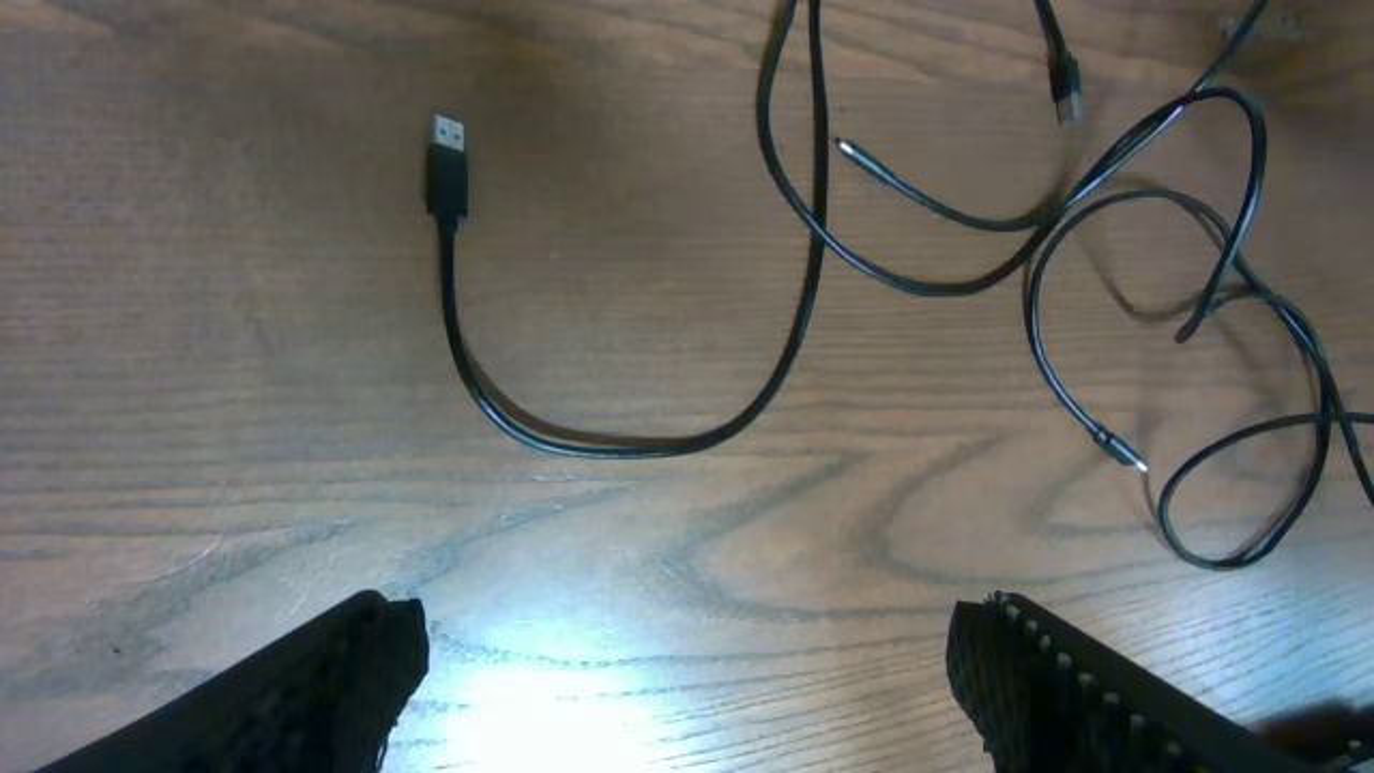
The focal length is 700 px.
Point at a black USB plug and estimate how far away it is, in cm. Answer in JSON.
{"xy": [445, 162], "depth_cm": 27.4}
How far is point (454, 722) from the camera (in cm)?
27.0
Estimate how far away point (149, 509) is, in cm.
24.1
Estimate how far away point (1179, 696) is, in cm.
6.6
